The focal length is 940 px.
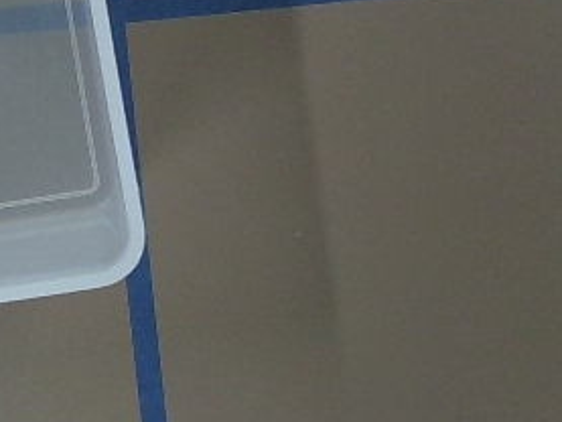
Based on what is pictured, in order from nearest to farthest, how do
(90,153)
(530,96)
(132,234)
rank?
(132,234)
(90,153)
(530,96)

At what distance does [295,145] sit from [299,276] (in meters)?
0.052

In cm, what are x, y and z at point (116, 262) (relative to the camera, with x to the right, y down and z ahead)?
(-4.6, 1.4, 26.0)

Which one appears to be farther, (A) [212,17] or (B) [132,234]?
(A) [212,17]

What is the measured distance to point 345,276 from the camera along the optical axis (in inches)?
14.75

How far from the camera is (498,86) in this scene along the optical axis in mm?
374

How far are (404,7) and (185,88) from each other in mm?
89

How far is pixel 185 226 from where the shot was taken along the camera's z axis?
363 mm

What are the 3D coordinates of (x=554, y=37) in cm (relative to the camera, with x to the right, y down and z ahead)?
(10.5, -6.7, 37.5)

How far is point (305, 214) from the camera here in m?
0.369

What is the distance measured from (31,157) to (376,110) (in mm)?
133

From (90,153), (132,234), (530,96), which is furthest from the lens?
(530,96)

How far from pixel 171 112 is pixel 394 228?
98 mm

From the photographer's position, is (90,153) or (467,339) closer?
(90,153)

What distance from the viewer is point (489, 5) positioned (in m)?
0.370

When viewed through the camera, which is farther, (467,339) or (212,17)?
(467,339)

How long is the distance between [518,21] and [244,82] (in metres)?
0.108

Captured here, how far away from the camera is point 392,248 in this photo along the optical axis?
376 millimetres

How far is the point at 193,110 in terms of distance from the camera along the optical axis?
0.358 m

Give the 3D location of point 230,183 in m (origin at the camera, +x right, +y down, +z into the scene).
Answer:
(-0.020, -0.011, 0.364)

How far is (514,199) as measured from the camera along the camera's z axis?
0.381 m

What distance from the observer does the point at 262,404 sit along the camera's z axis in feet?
1.234

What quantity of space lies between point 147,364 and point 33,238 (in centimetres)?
7.3
